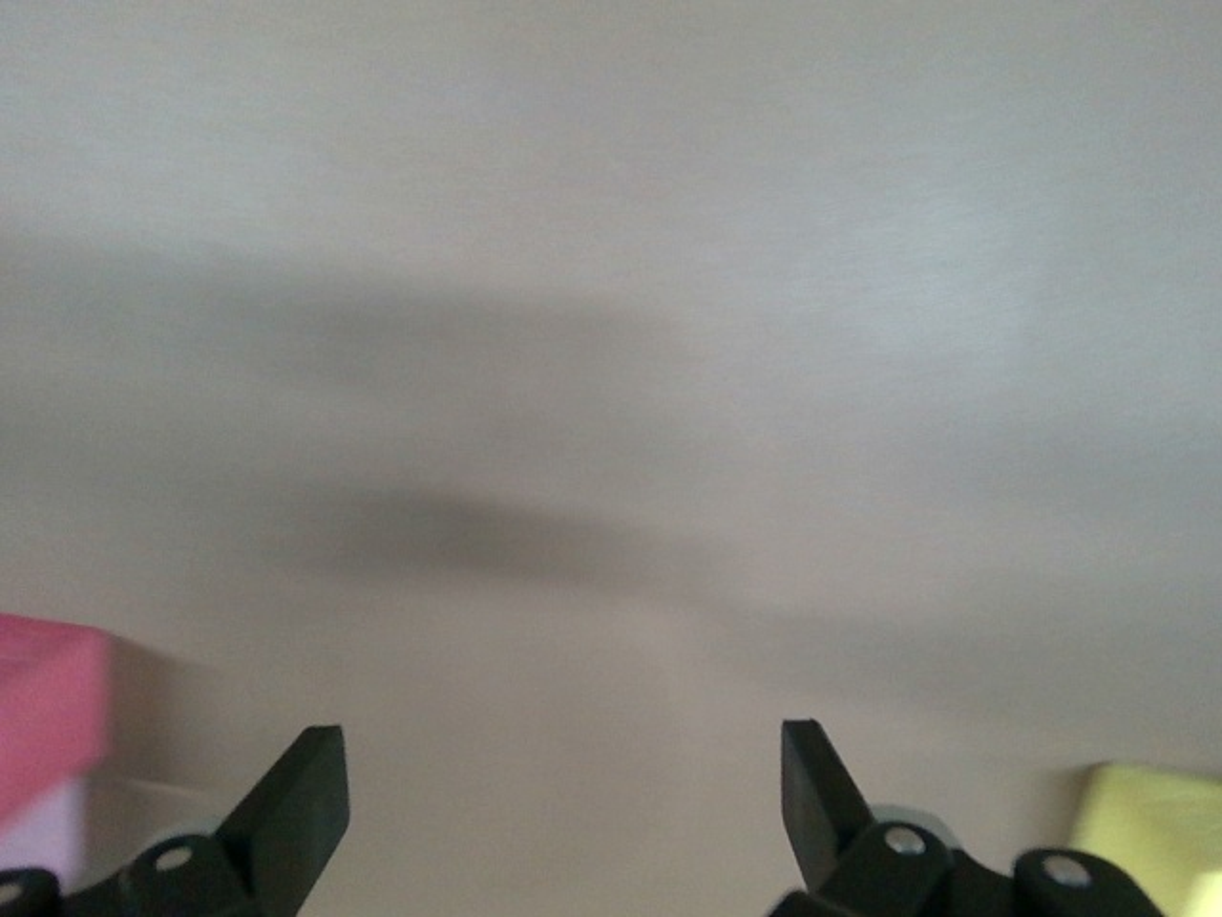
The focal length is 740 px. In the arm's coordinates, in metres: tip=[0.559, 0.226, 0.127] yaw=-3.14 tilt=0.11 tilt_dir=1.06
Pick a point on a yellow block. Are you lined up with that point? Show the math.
Yellow block: at (1152, 820)
Going straight down, the gripper lands at: (602, 543)
Gap right in the picture ≈ 0.208 m
Gap up in the picture ≈ -0.099 m
Picture right, in the arm's axes = (cos(yaw), sin(yaw)) = (cos(-3.14), sin(-3.14)) = (-1.000, -0.002)
Picture up, in the arm's axes = (-sin(yaw), cos(yaw)) = (0.002, -1.000)
Move = gap right × picture right + gap up × picture up = 0.208 × (-1.000, -0.002) + (-0.099) × (0.002, -1.000) = (-0.208, 0.099) m
New position = tip + move = (0.559, 0.226) + (-0.208, 0.099) = (0.351, 0.325) m
Distance to move = √((-0.208)² + 0.099²) = 0.230 m
Lined up (within 0.02 m)? 0.230 ≥ 0.02, so no
